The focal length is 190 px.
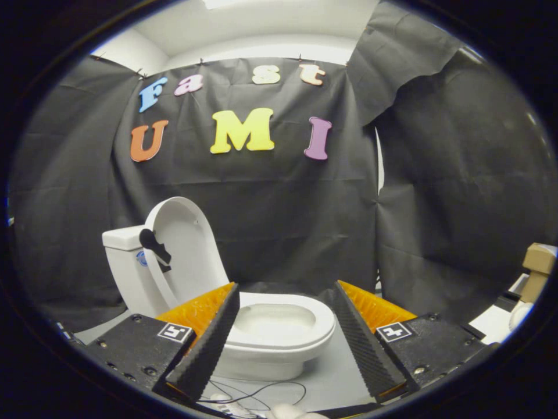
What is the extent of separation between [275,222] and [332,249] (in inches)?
16.28

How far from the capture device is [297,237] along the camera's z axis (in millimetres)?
1158

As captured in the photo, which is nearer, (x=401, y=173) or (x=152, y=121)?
(x=401, y=173)

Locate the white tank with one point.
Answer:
[123,262]

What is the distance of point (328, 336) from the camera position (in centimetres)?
37.9

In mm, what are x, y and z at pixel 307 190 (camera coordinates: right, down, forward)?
(168, -130, 1111)

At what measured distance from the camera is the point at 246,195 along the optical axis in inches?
43.62

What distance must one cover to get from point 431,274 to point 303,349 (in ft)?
1.823

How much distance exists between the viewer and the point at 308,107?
1012mm

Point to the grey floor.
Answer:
(335, 372)

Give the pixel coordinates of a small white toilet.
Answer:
(271, 337)

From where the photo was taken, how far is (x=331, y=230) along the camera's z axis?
1128 mm

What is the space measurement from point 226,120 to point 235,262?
1.051 metres

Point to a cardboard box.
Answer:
[537,267]

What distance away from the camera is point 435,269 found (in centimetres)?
47.2

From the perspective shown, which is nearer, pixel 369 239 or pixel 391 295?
pixel 391 295

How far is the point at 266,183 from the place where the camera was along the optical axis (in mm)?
1098

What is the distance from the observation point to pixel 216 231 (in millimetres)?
1148

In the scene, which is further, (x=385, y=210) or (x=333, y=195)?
(x=333, y=195)

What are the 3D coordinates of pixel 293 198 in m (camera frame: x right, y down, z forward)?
(0.085, -0.074, 1.121)

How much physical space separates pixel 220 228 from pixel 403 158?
111.7cm
